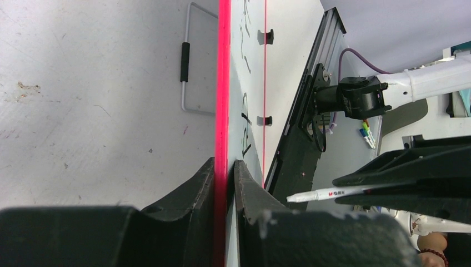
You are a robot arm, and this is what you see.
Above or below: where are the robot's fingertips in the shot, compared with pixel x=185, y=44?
below
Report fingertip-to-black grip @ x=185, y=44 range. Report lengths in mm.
231
